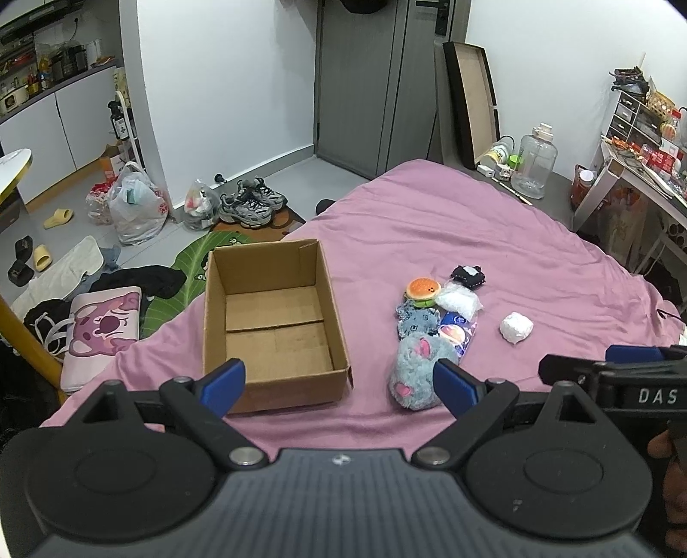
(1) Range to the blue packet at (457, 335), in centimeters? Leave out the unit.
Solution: 41.4
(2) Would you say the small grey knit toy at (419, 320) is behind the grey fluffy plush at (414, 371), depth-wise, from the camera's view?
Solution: Yes
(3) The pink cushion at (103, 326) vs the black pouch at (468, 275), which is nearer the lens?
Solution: black pouch
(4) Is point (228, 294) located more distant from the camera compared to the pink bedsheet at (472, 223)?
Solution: No
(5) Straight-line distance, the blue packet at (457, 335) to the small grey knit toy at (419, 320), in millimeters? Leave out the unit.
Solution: 59
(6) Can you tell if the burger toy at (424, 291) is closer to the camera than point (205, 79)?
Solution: Yes
